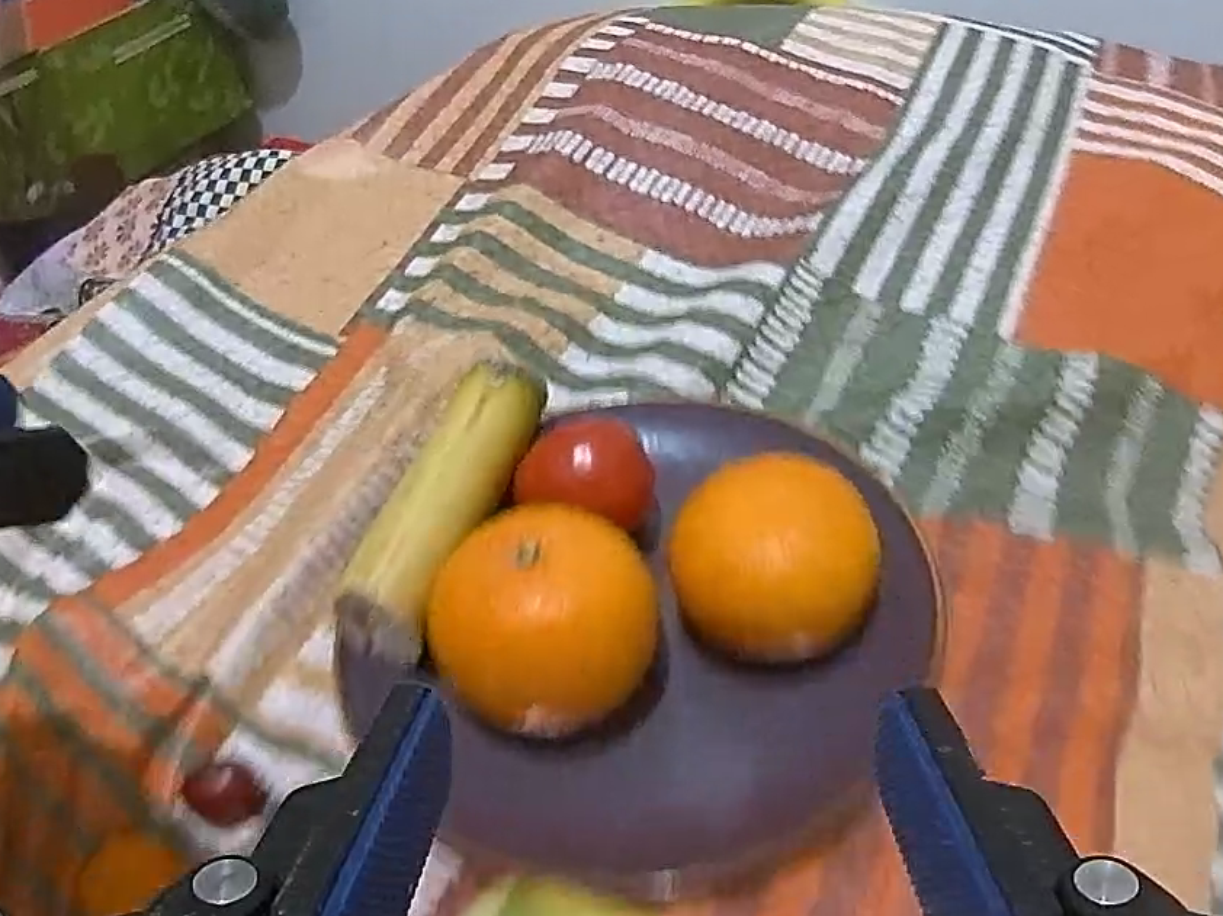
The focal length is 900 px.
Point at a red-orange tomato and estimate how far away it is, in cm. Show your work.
Position in the image: (583, 460)
Opposite edges: (529, 450), (652, 482)
Apparent size = √((652 − 529)² + (482 − 450)²) = 127 px
Real size ≈ 4.2 cm
Distance from the camera = focal length × real size / apparent size = 900 × 4.2 / 127 = 29.8 cm
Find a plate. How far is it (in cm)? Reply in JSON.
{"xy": [728, 761], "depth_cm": 24.9}
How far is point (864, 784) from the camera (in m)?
0.227
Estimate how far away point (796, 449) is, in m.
0.319
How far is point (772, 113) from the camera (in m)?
0.477
